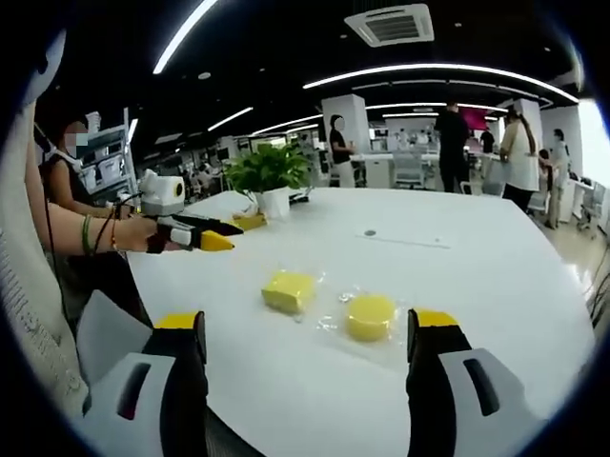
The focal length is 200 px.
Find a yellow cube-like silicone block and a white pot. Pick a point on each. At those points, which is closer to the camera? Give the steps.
Yellow cube-like silicone block: pixel (369, 311), depth ≈ 27.6 cm
White pot: pixel (274, 204), depth ≈ 83.8 cm
Comparison: 27.6 < 83.8
Closer to the camera: yellow cube-like silicone block
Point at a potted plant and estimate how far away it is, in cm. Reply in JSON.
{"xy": [268, 171], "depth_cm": 71.8}
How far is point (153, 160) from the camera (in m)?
4.52
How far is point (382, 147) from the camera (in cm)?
508.1
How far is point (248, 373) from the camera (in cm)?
23.1
